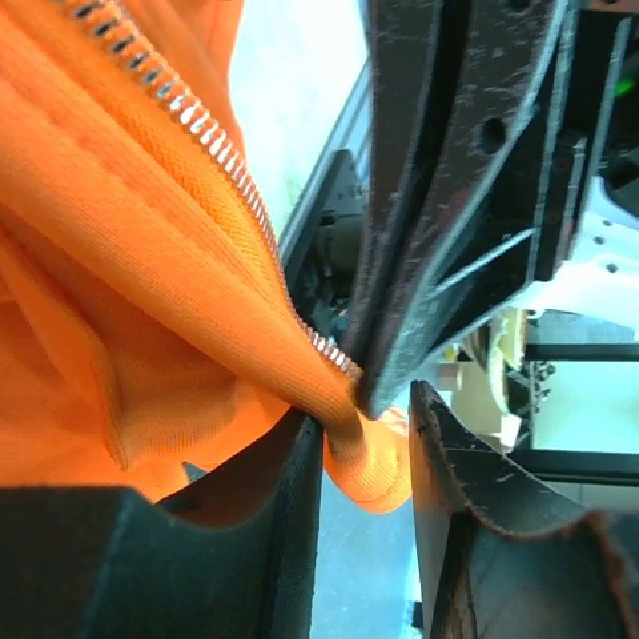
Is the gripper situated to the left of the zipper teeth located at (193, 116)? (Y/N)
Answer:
N.
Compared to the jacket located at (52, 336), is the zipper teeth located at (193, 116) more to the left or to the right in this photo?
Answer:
Right.
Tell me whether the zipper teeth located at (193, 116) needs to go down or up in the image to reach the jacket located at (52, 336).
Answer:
Down.
